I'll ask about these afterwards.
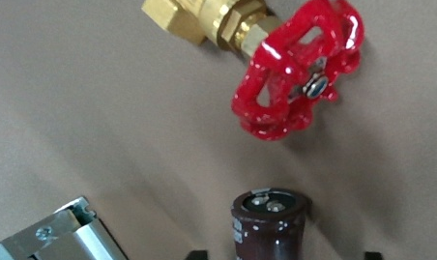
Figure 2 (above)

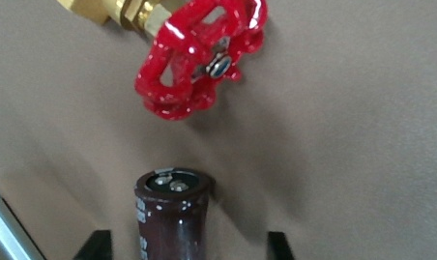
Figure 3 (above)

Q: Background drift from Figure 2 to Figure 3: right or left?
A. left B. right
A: A
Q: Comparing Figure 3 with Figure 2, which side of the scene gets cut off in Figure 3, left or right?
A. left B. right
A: A
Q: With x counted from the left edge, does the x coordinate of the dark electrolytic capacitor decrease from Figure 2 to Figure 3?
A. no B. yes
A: B
